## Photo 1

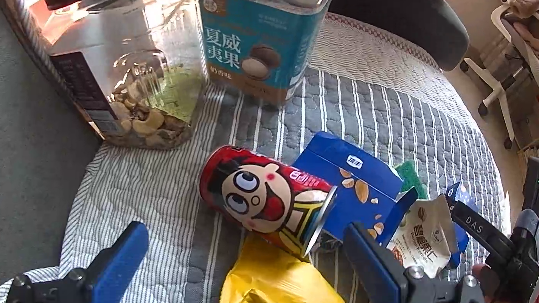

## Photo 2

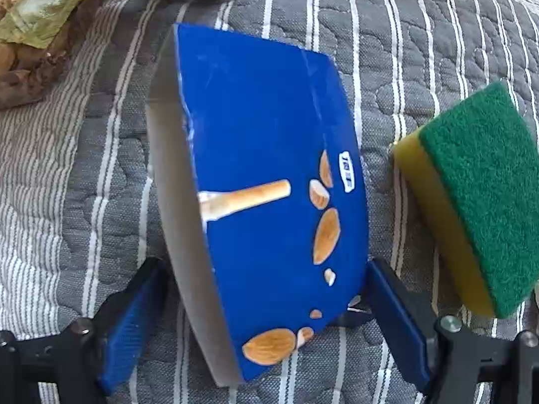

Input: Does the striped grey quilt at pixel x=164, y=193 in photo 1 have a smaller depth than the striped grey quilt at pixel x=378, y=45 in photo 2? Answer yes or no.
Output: no
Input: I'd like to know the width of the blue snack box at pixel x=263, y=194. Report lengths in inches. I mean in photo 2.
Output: 2.9in
